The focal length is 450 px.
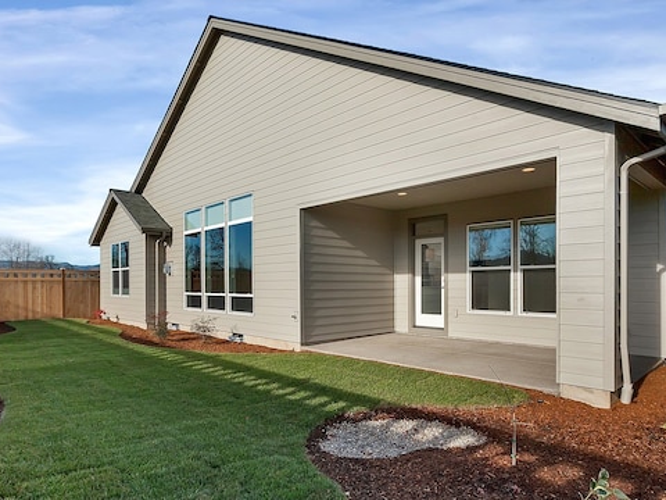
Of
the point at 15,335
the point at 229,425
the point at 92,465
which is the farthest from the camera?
the point at 15,335

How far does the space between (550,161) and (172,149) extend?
32.6ft

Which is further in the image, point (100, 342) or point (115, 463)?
point (100, 342)

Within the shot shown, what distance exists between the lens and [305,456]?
11.2 feet

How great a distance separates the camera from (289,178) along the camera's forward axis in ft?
28.4

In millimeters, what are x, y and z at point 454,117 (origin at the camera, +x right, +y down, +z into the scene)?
(1566, -1737, 6148)

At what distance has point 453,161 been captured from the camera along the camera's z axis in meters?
6.15

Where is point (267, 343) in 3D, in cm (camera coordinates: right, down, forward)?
(-133, 186, 897)

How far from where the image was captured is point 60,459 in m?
3.20

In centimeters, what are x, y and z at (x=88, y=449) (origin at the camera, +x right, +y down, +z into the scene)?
(-193, 157, 340)

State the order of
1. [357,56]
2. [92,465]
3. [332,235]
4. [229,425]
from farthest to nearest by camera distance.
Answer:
[332,235], [357,56], [229,425], [92,465]

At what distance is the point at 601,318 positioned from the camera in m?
4.88

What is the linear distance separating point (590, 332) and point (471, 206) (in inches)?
173

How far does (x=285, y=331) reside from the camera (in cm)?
857

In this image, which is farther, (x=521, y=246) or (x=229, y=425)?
(x=521, y=246)

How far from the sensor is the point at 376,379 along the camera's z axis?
5856 mm

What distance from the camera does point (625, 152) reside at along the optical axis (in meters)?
5.19

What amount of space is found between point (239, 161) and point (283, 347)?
13.7 ft

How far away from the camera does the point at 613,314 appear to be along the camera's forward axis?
4849 millimetres

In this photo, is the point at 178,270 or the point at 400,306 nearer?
the point at 400,306

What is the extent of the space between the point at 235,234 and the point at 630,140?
7114mm

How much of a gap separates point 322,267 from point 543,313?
3.85 metres

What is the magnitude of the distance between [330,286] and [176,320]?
17.2ft
